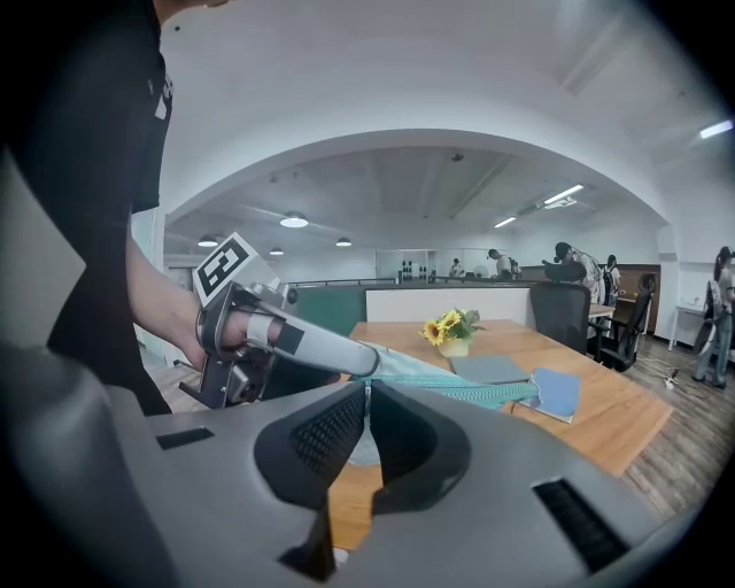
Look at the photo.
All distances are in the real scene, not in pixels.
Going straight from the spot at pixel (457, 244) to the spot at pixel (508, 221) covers 1.812 meters.
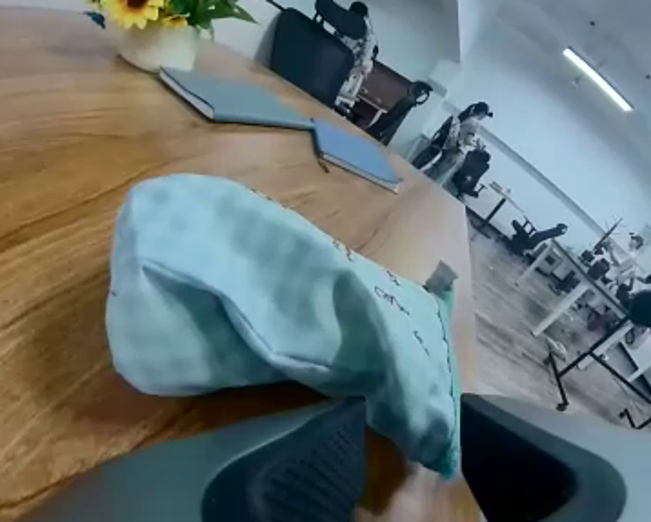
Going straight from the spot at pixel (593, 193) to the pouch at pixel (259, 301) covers 5.371 meters.
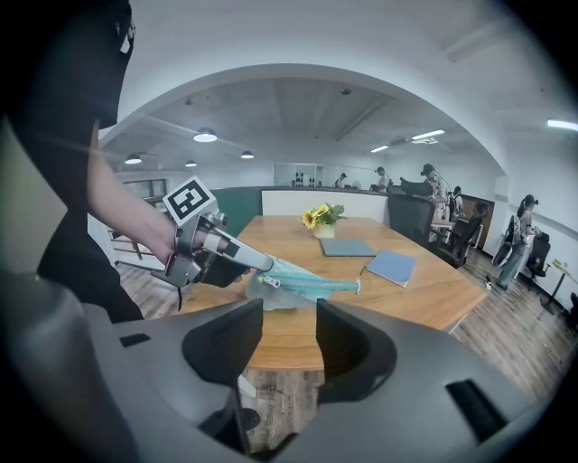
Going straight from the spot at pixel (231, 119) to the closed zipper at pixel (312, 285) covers 4.391 meters.
